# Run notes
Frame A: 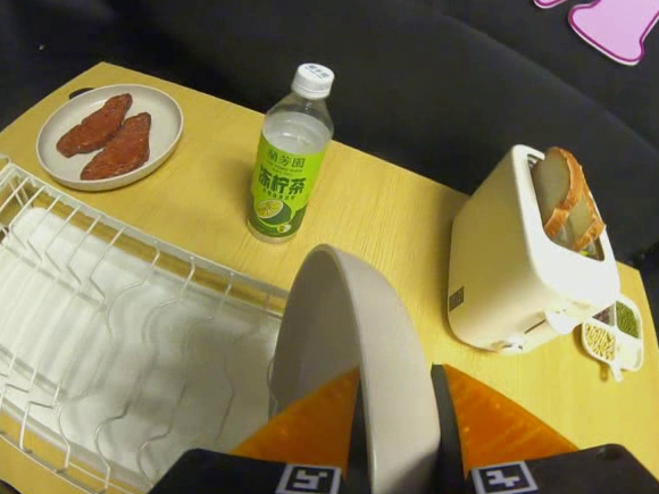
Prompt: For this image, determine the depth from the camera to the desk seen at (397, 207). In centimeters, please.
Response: 49.3cm.

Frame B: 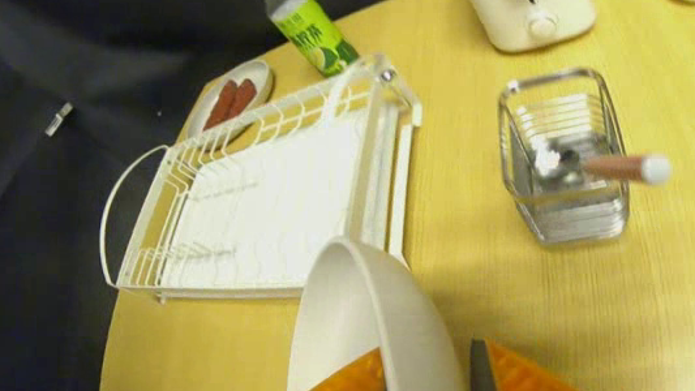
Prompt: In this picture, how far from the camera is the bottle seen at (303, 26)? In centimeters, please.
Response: 50.5cm.

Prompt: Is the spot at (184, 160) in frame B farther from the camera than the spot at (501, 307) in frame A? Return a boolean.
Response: True

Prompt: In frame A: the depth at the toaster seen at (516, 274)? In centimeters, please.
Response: 29.2cm.

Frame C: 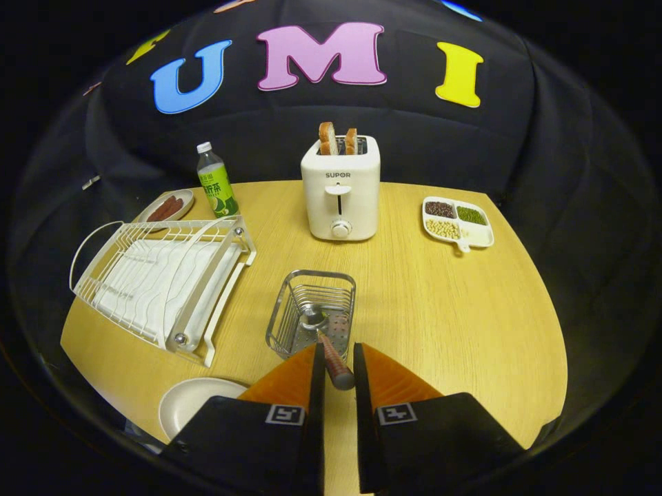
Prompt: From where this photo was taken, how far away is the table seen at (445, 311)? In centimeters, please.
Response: 29.4cm.

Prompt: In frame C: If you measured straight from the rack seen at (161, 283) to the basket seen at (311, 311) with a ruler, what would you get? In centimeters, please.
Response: 32.6cm.

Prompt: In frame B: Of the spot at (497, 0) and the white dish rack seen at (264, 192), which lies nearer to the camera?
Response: The spot at (497, 0).

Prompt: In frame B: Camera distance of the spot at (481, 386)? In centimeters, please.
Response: 10.7cm.

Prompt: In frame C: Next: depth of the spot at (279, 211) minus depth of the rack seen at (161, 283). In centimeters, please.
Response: 15.8cm.

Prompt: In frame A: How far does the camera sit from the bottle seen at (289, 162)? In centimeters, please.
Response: 30.4cm.

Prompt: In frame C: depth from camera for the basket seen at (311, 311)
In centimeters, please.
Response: 29.4cm.

